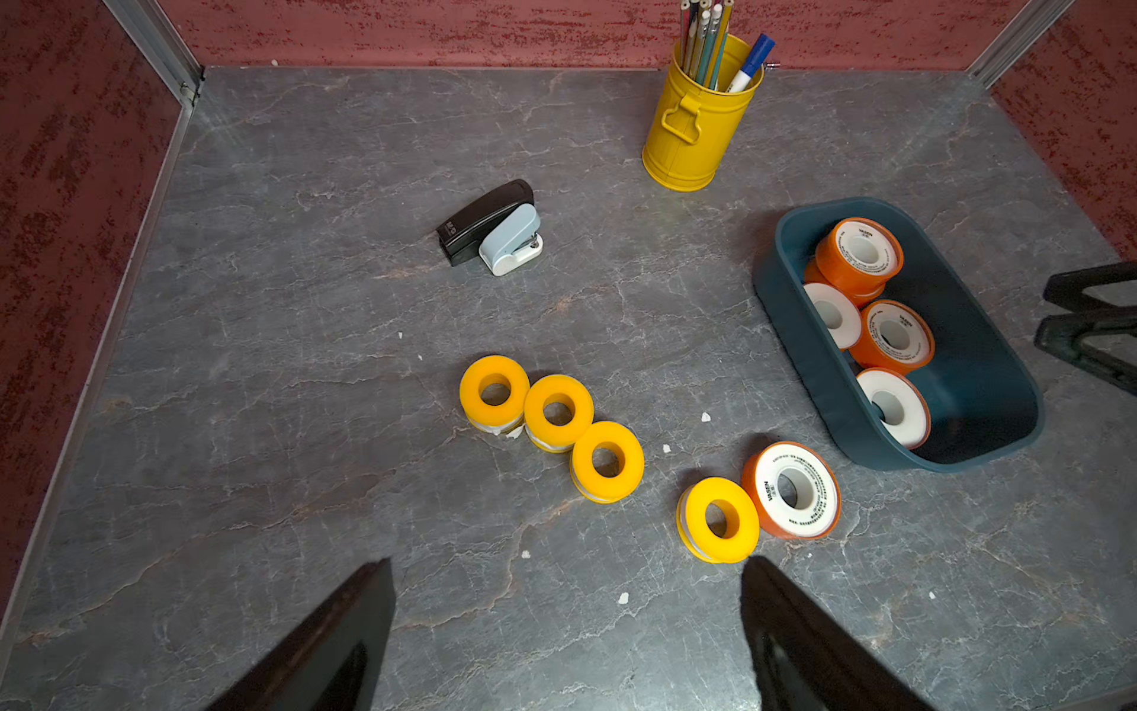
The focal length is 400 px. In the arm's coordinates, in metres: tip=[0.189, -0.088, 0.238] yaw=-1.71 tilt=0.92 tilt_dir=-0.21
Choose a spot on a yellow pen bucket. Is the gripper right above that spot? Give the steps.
Yellow pen bucket: at (696, 114)
Going straight down, the gripper lands at: (535, 564)
Offset right in the image ≈ 0.143 m
Offset up in the image ≈ 0.367 m
Image right, in the arm's axes = (cos(yaw), sin(yaw)) = (cos(-1.71), sin(-1.71)) = (-0.139, -0.990)
Image up, in the arm's axes = (-sin(yaw), cos(yaw)) = (0.990, -0.139)
Move = offset right × image right + offset up × image up = 0.143 × (-0.139, -0.990) + 0.367 × (0.990, -0.139) = (0.343, -0.193) m
New position = tip + move = (0.189, -0.088) + (0.343, -0.193) = (0.532, -0.281) m
Distance to move = √(0.343² + (-0.193)²) = 0.394 m
Lined up (within 0.02 m)? 0.394 ≥ 0.02, so no
